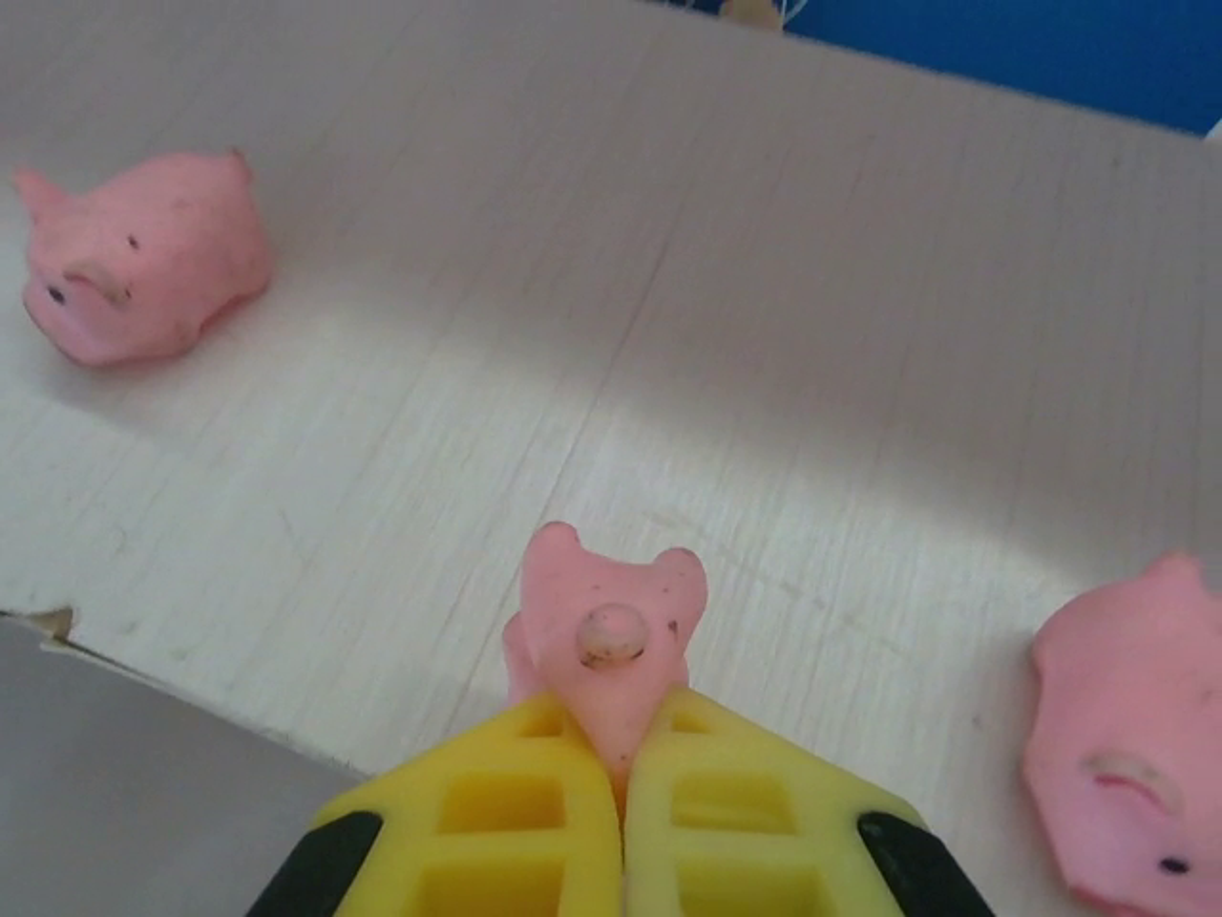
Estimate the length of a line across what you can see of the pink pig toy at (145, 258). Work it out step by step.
Real size ≈ 3.5 cm
Endpoints: (135, 167), (156, 355)
Size in the image = √((156 − 135)² + (355 − 167)²) = 189 px
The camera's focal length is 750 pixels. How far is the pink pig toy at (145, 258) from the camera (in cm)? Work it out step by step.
Depth = focal length × real size ÷ size in the image = 750 × 3.5 ÷ 189 = 13.9 cm
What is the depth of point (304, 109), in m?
0.182
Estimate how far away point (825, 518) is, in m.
0.137
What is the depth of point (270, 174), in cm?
17.3
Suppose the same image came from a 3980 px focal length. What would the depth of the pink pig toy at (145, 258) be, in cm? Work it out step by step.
Depth = focal length × real size ÷ size in the image = 3980 × 3.5 ÷ 189 = 73.7 cm
